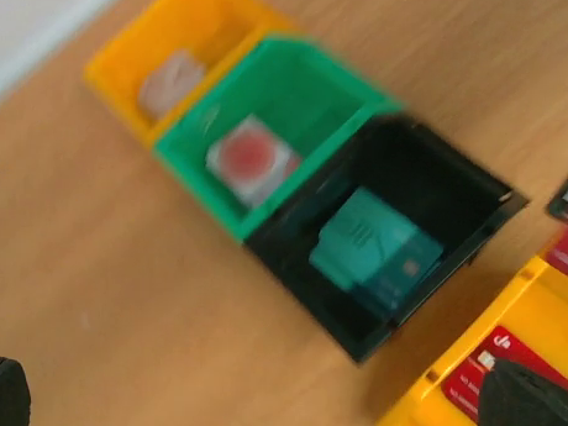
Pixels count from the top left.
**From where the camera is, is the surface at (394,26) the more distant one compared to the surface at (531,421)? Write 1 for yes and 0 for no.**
1

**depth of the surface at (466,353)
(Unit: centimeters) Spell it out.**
Thirty-one centimetres.

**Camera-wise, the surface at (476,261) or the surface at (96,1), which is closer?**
The surface at (476,261).

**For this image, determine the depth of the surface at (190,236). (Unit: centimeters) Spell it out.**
Forty-five centimetres.

